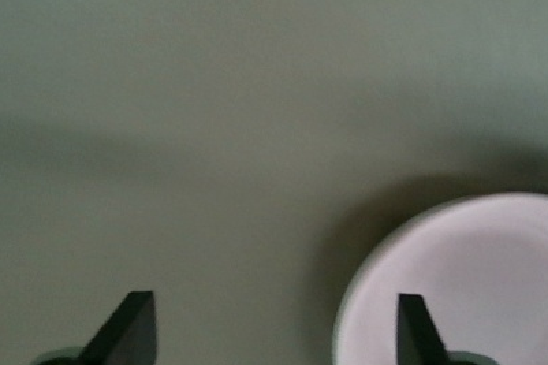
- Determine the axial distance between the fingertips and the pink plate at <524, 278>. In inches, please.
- I'd say 6.7 in.
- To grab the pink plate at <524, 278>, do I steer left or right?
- I'd say right.
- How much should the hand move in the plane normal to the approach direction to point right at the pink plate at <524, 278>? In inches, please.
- It's 5.8 in to the right and 1.8 in down in the gripper's frame.
